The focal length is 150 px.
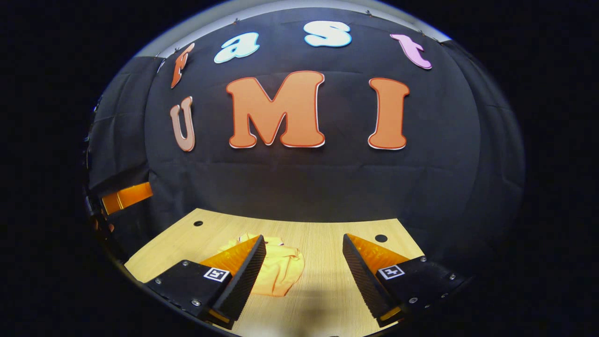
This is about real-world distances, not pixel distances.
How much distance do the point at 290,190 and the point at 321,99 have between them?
1.297 feet

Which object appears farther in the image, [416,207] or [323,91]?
[416,207]

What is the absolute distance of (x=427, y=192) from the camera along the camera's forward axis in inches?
19.60

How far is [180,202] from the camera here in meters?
0.666

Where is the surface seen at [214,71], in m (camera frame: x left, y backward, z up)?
(0.356, -0.406, 0.474)

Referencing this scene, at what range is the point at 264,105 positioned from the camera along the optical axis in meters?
0.457

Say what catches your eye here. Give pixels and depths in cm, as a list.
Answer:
- shirt (281, 271): 33.6 cm
- desk (327, 243): 47.1 cm

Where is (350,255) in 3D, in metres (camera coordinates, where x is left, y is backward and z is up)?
(-0.046, -0.114, -0.087)

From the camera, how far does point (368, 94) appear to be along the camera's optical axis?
402 mm

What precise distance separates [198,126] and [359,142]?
651 mm

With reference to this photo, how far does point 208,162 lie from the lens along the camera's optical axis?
0.578 metres

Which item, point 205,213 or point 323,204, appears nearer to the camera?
point 323,204

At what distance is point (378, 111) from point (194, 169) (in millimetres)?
830

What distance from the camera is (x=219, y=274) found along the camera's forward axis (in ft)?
0.207

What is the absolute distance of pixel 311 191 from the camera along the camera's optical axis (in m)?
0.570

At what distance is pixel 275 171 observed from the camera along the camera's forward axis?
55.5cm

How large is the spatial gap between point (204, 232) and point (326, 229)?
0.523 metres

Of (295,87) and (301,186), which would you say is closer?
(295,87)
